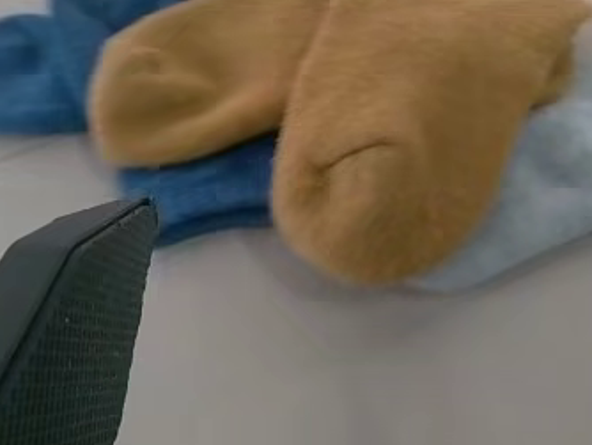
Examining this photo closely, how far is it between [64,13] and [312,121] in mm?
144

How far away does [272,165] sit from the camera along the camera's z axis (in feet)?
0.741

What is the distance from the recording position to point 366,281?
19.4cm

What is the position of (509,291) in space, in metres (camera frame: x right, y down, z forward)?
(0.060, 0.019, 0.196)

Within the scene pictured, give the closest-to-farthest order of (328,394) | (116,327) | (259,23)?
1. (116,327)
2. (328,394)
3. (259,23)

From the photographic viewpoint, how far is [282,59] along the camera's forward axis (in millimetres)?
237

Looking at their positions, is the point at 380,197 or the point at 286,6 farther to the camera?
the point at 286,6

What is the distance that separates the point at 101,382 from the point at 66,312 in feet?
0.045

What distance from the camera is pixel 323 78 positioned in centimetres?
21.3

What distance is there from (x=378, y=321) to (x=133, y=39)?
0.439 ft

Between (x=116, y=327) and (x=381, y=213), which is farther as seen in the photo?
(x=381, y=213)

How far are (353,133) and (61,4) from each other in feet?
0.543

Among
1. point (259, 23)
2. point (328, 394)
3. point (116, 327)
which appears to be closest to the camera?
point (116, 327)

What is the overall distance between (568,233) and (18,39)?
22.8 cm

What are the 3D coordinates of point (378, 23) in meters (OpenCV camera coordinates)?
(0.027, -0.066, 0.227)

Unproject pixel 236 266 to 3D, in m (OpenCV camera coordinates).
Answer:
(-0.017, 0.013, 0.213)

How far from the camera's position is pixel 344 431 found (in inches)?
6.97

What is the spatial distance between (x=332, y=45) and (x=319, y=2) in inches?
1.22

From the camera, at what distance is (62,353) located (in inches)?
2.83

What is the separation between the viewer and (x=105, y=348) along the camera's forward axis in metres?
0.084

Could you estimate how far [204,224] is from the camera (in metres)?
0.221

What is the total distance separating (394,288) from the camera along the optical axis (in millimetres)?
201
